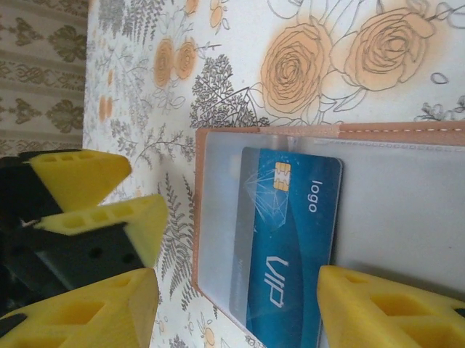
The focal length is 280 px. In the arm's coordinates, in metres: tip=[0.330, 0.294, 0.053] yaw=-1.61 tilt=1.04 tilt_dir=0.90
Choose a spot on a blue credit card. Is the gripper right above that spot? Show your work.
Blue credit card: at (289, 188)
Going straight down, the gripper lands at: (302, 266)
Offset right in the picture ≈ -0.004 m
Offset up in the picture ≈ 0.031 m
Picture right, in the arm's axes = (cos(yaw), sin(yaw)) = (cos(-1.61), sin(-1.61)) = (-0.039, -0.999)
Picture up, in the arm's axes = (-sin(yaw), cos(yaw)) = (0.999, -0.039)
Move = offset right · picture right + offset up · picture up = -0.004 · (-0.039, -0.999) + 0.031 · (0.999, -0.039) = (0.031, 0.003) m
Goal = tip + move = (0.330, 0.294) + (0.031, 0.003) = (0.361, 0.297) m
Distance to move = √(0.031² + 0.003²) = 0.031 m
Lined up (within 0.02 m)? 0.031 ≥ 0.02, so no
